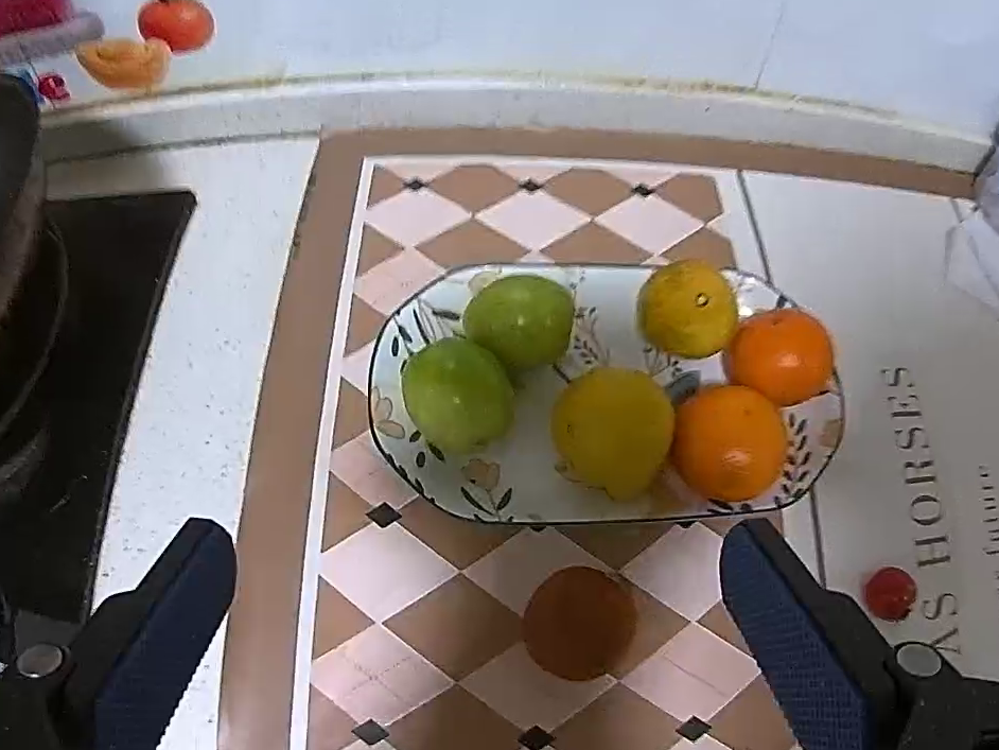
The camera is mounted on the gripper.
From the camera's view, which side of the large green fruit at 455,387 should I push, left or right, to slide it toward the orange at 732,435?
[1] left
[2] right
1
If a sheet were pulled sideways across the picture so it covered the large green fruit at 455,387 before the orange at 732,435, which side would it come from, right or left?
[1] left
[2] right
1
